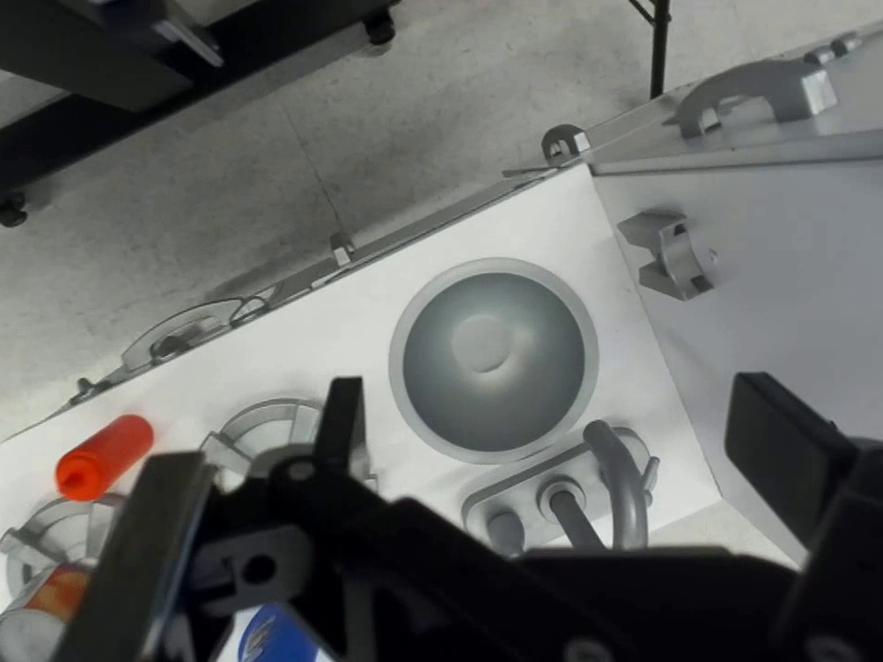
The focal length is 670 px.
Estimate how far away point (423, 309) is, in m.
0.530
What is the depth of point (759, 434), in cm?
14.8
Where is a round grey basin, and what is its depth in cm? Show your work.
Location: (485, 414)
Edges: (419, 436), (569, 287)
Apparent span = sqrt((569 - 419)^2 + (436 - 287)^2) = 211 px
Real span ≈ 16.6 cm
Distance from the camera = focal length * real span / apparent span = 670 * 16.6 / 211 = 52.7 cm
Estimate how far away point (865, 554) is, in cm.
8.7
